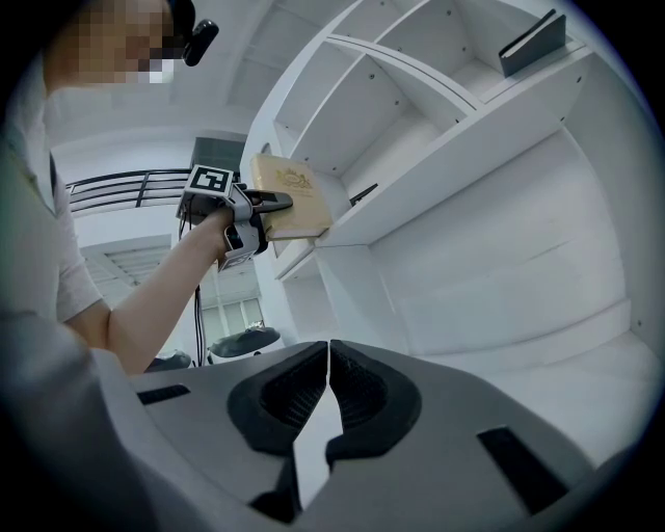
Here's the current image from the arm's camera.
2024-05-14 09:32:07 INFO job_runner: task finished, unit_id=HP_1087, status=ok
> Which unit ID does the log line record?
The log line records the unit ID HP_1087.
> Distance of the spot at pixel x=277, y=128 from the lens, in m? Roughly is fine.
roughly 0.52 metres
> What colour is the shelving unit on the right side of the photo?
The shelving unit is white.
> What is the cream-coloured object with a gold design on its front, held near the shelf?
It looks like a book.
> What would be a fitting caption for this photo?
A person uses a hand-held gripper to hold a book beside a white shelving unit.
